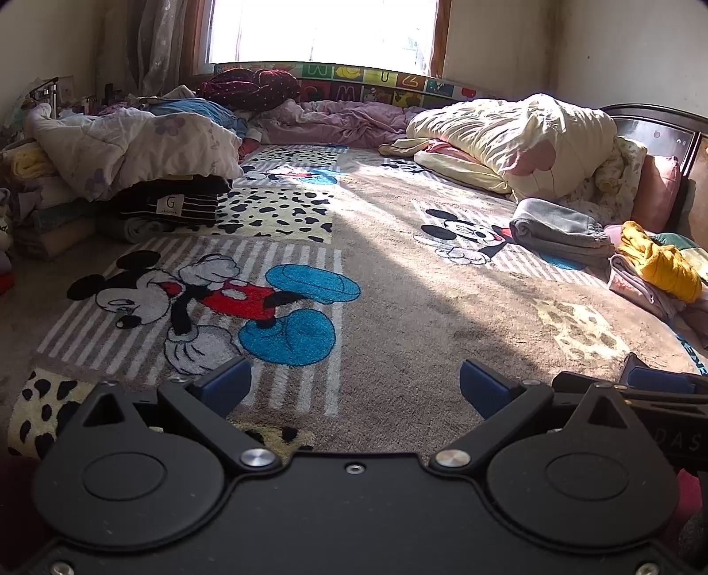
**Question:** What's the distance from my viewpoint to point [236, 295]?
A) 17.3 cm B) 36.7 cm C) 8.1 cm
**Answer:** B

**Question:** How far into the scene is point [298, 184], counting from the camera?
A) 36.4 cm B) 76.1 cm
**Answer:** B

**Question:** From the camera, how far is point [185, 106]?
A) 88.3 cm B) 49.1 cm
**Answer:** A

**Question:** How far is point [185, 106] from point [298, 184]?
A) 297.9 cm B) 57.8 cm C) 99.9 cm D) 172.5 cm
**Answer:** B

